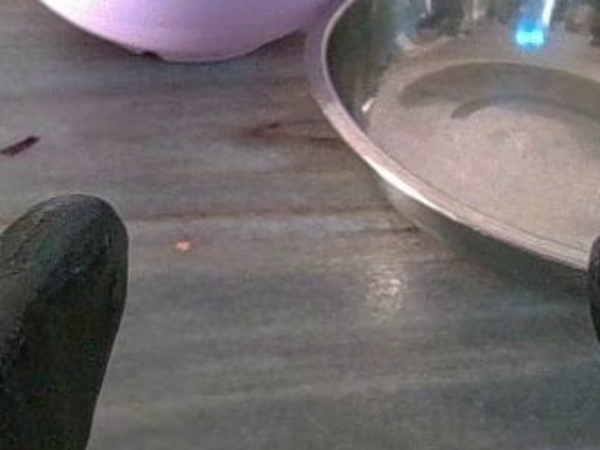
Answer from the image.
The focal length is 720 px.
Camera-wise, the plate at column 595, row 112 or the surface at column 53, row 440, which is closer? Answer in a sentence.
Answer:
It looks like the surface at column 53, row 440 is nearer.
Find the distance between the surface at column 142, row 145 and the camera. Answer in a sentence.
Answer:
The camera is 0.200 m from the surface at column 142, row 145.
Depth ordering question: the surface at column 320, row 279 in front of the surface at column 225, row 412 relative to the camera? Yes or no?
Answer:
no
